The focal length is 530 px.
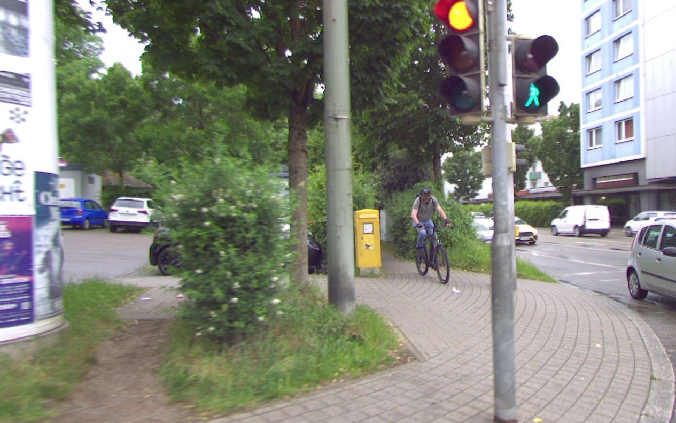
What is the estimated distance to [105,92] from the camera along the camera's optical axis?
28963 millimetres

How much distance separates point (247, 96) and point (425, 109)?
9175 millimetres

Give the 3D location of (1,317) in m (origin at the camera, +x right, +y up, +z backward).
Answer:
(-2.61, -0.80, -4.40)

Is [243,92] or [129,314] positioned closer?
[129,314]

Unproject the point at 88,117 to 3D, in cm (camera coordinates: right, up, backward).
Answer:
(-1241, 451, -2804)

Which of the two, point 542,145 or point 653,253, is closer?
point 653,253

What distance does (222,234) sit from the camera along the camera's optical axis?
178 inches

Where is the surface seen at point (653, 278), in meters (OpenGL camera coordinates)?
(5.88, -1.20, -9.36)

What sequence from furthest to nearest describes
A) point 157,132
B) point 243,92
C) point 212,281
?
point 157,132
point 243,92
point 212,281

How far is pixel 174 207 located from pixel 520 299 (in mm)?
6283

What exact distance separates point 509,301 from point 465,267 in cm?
462

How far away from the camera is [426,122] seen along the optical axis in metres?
15.7

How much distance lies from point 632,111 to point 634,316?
30.5 metres

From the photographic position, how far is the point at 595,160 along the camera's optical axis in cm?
3813

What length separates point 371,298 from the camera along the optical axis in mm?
8256

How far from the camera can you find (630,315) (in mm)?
7979

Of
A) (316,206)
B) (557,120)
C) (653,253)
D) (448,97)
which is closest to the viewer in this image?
(448,97)

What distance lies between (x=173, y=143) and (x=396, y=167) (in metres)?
14.1

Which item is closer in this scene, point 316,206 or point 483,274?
point 483,274

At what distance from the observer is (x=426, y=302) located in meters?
7.92

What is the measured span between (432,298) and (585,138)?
3619 cm

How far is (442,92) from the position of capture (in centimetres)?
362

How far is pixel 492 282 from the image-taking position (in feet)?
35.3
